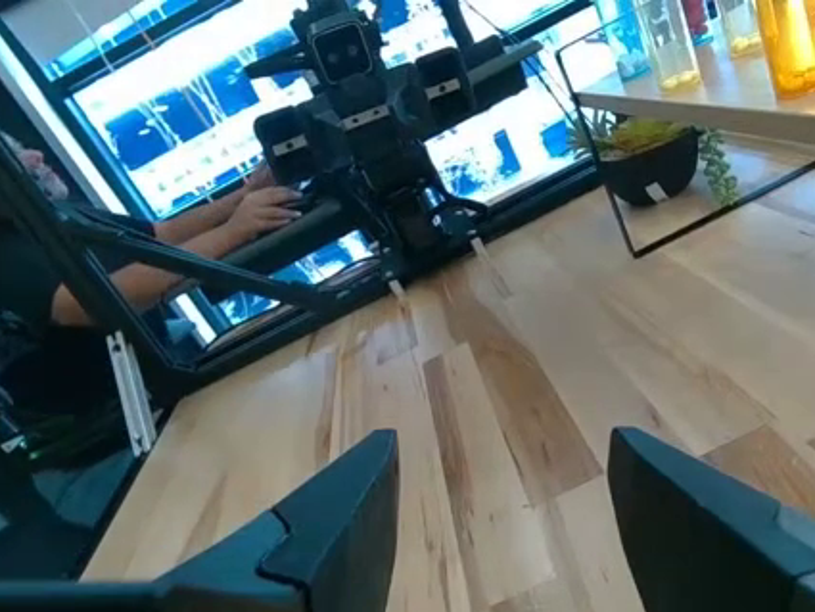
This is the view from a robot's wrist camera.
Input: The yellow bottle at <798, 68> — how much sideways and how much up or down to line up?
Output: 0.123 m to the right and 0.073 m up
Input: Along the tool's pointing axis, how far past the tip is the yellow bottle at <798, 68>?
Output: 0.168 m
